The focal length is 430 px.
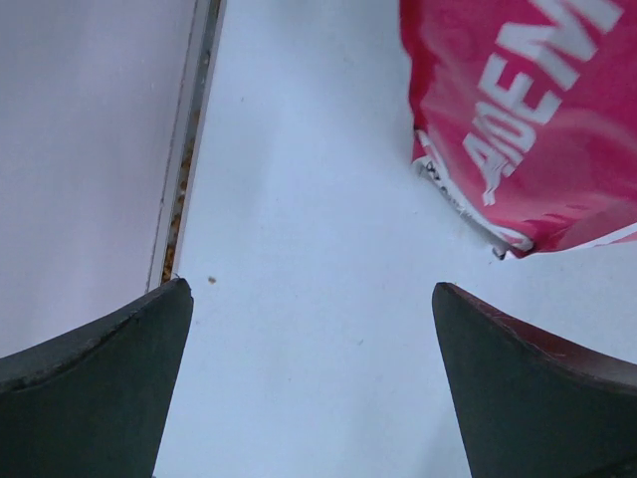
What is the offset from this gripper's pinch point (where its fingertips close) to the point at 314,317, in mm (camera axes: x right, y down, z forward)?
(1, 32, 128)

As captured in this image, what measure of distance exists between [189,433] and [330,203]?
198mm

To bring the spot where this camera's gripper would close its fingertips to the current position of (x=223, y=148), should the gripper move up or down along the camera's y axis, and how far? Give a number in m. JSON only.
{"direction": "up", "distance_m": 0.076}

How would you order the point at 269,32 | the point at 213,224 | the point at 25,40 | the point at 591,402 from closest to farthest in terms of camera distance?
the point at 591,402, the point at 25,40, the point at 269,32, the point at 213,224

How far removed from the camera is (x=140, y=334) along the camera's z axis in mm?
107

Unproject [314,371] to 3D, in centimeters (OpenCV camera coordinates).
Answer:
(-0.3, 8.7, 28.2)

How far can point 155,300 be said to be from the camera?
0.12m

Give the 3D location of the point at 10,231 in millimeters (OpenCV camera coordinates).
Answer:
(-165, -4, 225)

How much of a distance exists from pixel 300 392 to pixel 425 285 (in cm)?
11.1

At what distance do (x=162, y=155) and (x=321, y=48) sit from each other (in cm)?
14.6

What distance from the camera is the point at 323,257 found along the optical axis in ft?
0.89

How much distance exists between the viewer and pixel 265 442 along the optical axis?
296 millimetres

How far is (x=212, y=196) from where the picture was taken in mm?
283

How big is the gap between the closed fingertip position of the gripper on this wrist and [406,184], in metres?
0.13

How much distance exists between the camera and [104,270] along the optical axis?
11.74 inches

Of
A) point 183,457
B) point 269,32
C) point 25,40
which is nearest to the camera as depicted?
point 25,40

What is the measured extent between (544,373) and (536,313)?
18.9 cm

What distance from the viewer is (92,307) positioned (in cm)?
29.7

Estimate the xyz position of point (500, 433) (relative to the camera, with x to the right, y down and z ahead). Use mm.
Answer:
(41, 44, 96)

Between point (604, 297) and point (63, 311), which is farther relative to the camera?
point (63, 311)

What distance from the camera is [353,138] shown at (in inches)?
10.14

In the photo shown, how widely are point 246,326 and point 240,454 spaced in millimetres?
95

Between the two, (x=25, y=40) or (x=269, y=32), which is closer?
(x=25, y=40)

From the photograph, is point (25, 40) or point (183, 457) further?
point (183, 457)

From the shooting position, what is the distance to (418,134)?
0.24 m

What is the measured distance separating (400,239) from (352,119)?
0.08 m

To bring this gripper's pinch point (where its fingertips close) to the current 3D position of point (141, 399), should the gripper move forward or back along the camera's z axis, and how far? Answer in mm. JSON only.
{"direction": "back", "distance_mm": 41}
